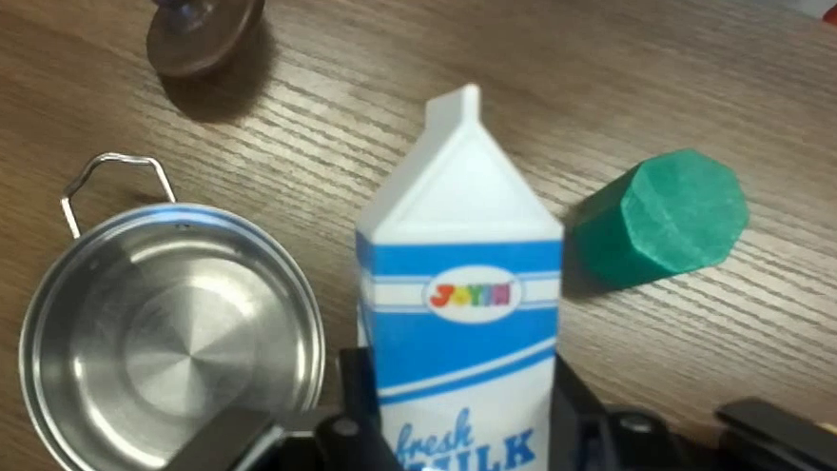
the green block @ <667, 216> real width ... 37 millimetres.
